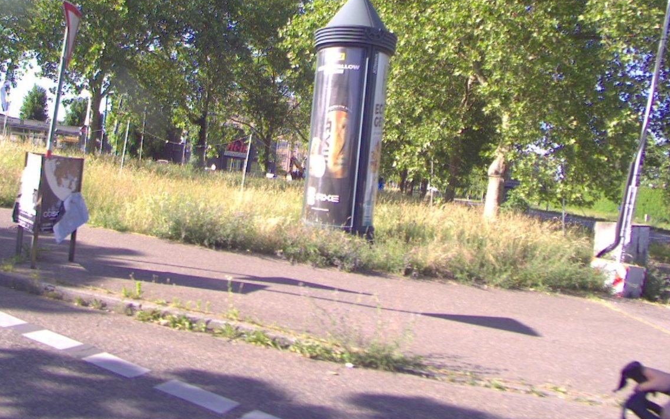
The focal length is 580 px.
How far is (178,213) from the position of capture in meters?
9.75

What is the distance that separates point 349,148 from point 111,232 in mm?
4794

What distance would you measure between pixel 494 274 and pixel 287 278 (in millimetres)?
4738

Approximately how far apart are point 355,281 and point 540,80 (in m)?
10.7

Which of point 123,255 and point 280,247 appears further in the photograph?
point 280,247

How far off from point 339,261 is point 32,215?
196 inches

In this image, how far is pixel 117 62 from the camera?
2590cm

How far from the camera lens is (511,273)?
11563 millimetres

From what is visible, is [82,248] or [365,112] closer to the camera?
[82,248]

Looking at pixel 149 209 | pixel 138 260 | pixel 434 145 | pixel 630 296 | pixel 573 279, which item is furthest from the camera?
pixel 434 145

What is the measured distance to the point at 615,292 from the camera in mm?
12379

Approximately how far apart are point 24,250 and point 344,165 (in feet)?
20.9

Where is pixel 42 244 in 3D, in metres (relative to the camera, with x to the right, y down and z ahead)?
(-4.13, 0.48, 7.87)

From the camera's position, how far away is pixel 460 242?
11829 mm

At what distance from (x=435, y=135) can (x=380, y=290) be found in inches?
420

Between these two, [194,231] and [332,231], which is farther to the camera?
[332,231]

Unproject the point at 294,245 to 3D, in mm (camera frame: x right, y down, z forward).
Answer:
(-721, 602, 10096)

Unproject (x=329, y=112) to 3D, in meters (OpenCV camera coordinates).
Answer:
(-0.13, -1.88, 11.68)

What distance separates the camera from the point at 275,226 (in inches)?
400

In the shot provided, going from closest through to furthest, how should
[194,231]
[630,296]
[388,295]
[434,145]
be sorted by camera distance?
[388,295] < [194,231] < [630,296] < [434,145]

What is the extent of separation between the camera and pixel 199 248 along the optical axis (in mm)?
9513

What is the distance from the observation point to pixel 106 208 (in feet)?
33.0

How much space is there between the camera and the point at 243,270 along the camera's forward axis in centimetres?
831
